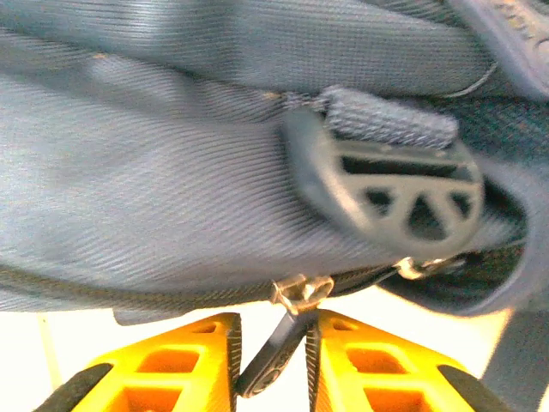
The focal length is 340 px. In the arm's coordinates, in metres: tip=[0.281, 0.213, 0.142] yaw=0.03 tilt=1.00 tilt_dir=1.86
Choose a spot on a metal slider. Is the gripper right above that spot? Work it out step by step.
Metal slider: pixel (302, 293)
Going straight down, the gripper lands at: (274, 325)
Offset right in the image ≈ 0.015 m
Offset up in the image ≈ 0.003 m
Image right, in the arm's axes = (cos(yaw), sin(yaw)) = (cos(0.03), sin(0.03)) = (1.000, 0.030)
Image up, in the arm's axes = (-sin(yaw), cos(yaw)) = (-0.030, 1.000)
Move = offset right × image right + offset up × image up = 0.015 × (1.000, 0.030) + 0.003 × (-0.030, 1.000) = (0.015, 0.003) m
Goal = tip + move = (0.281, 0.213) + (0.015, 0.003) = (0.296, 0.216) m
Length of the move = √(0.015² + 0.003²) = 0.015 m
Lined up (within 0.02 m)? 0.015 < 0.02, so yes
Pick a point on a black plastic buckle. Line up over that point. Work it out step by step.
Black plastic buckle: pixel (386, 193)
Going straight down, the gripper lands at: (274, 325)
Offset right in the image ≈ 0.036 m
Offset up in the image ≈ 0.018 m
Image right, in the arm's axes = (cos(yaw), sin(yaw)) = (cos(0.03), sin(0.03)) = (1.000, 0.030)
Image up, in the arm's axes = (-sin(yaw), cos(yaw)) = (-0.030, 1.000)
Move = offset right × image right + offset up × image up = 0.036 × (1.000, 0.030) + 0.018 × (-0.030, 1.000) = (0.035, 0.019) m
Goal = tip + move = (0.281, 0.213) + (0.035, 0.019) = (0.316, 0.232) m
Length of the move = √(0.035² + 0.019²) = 0.040 m
Already lined up (within 0.02 m)? 0.040 ≥ 0.02, so no
